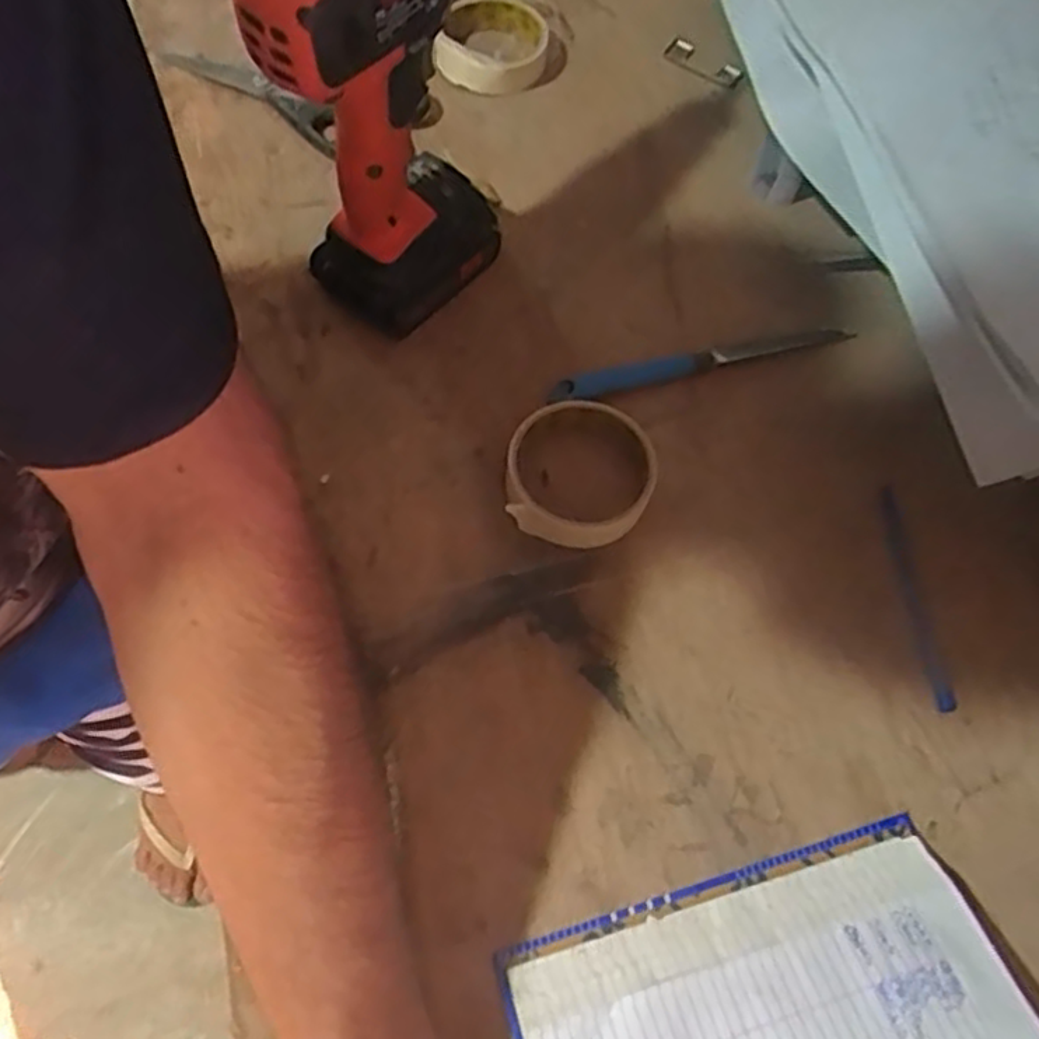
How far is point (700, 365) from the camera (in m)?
0.530
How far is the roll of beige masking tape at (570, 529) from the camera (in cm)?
48.1
